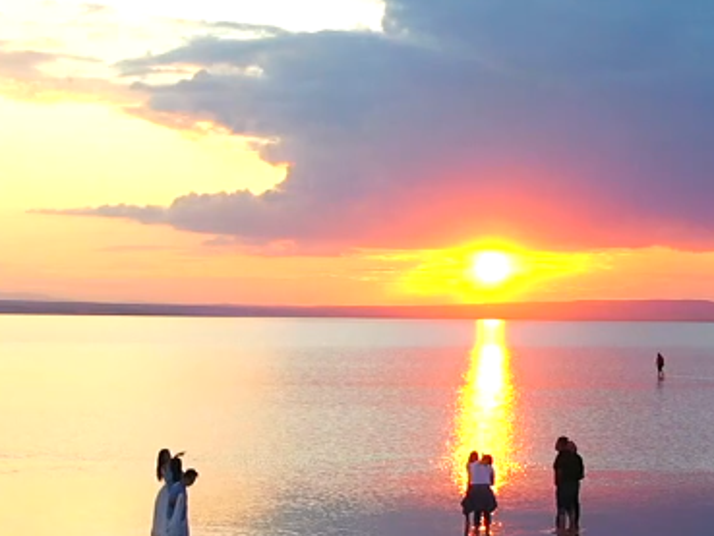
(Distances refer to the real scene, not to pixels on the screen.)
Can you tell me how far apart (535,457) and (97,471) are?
13.7 metres

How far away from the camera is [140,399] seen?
76.1 metres

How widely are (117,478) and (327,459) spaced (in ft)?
27.8

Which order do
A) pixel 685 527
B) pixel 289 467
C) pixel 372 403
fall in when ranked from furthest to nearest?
pixel 372 403 > pixel 289 467 > pixel 685 527

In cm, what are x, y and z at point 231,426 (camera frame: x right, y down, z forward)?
(-490, 618, 5773)

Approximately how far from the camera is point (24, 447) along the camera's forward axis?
46.2 meters

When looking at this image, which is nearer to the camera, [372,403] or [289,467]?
[289,467]

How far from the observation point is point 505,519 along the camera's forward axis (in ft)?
97.7

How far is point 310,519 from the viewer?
29.3m

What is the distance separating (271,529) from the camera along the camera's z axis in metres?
27.9

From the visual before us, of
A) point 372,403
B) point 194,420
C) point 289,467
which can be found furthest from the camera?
point 372,403

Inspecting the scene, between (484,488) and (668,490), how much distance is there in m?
10.8

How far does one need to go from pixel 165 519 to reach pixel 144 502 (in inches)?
398

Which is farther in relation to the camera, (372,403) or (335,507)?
(372,403)

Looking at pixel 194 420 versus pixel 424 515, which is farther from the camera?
pixel 194 420

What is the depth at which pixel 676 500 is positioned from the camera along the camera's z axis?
3296 cm

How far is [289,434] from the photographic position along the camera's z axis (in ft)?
177

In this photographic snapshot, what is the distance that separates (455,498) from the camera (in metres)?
33.6

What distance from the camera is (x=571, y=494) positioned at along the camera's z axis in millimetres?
26584

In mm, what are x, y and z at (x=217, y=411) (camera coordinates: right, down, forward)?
(-6377, 6556, 67781)

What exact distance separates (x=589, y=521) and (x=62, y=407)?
43.0 meters

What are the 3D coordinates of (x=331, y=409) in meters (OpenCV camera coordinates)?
(-1.21, 6.64, 69.87)

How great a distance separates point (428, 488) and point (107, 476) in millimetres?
8194
